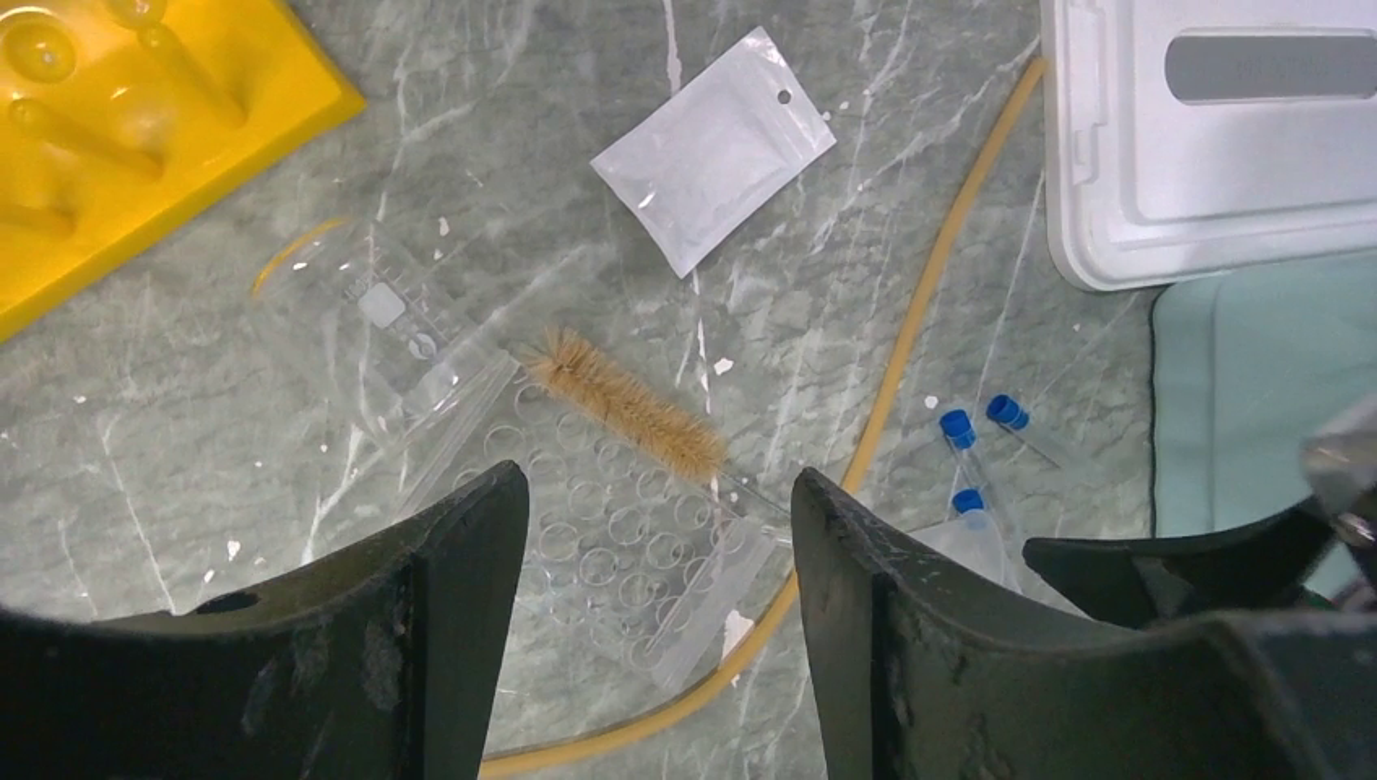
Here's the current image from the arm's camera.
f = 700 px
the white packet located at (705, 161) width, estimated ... 5.7 centimeters
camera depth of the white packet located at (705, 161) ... 29.4 centimeters
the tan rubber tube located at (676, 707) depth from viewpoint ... 32.2 centimeters
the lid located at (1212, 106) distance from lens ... 36.2 centimeters
